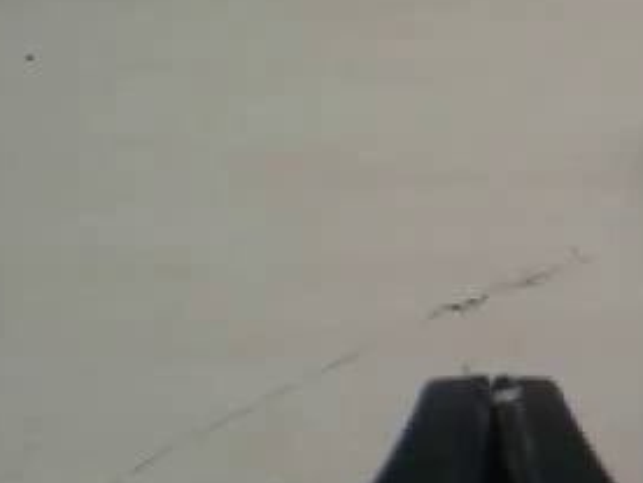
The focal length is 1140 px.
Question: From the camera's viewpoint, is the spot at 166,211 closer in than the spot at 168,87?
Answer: Yes.

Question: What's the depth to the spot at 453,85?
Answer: ~0.491 metres.

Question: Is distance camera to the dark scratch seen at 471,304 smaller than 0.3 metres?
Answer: No.

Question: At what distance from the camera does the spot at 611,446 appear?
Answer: ~0.333 metres.

